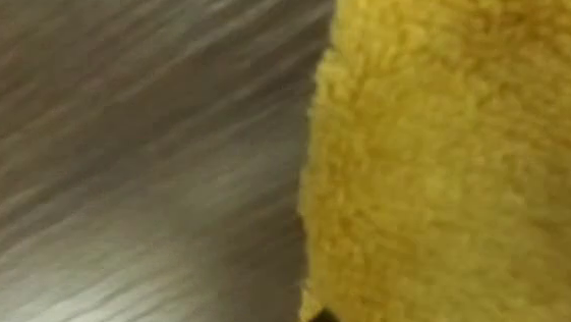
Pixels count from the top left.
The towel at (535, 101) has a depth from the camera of 12 centimeters.
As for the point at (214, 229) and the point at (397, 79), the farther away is the point at (214, 229).
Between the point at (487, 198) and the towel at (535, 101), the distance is 2 centimeters.
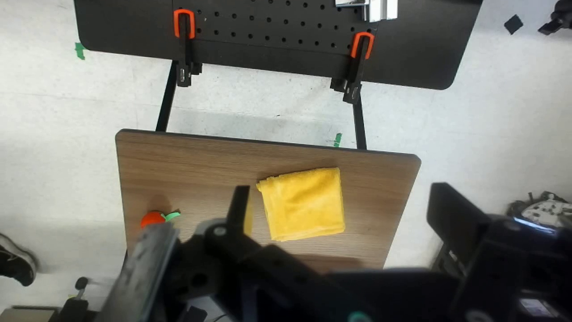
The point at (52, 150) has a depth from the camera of 139 centimeters.
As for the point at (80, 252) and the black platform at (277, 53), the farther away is the point at (80, 252).
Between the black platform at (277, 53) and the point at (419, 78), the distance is 26 centimeters.
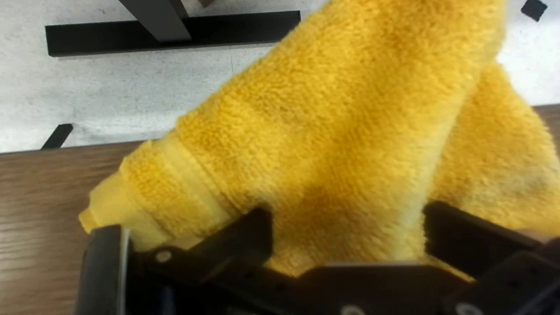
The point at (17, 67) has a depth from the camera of 79 centimeters.
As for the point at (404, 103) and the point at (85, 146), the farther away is the point at (85, 146).
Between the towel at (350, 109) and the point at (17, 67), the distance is 97 centimeters.
